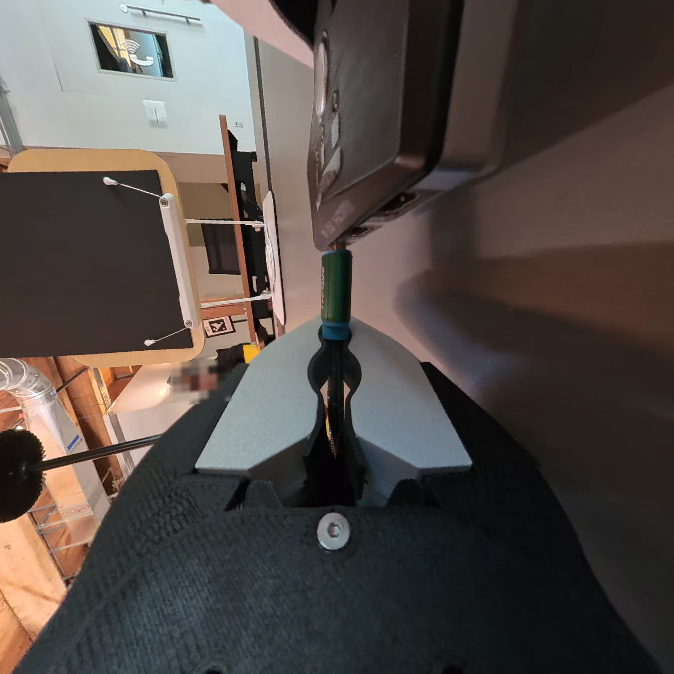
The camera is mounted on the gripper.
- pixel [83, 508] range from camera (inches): 120
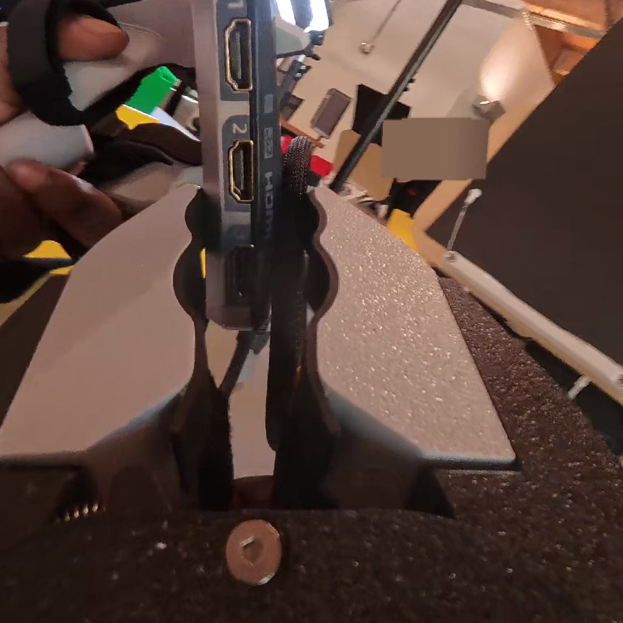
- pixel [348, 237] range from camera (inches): 4
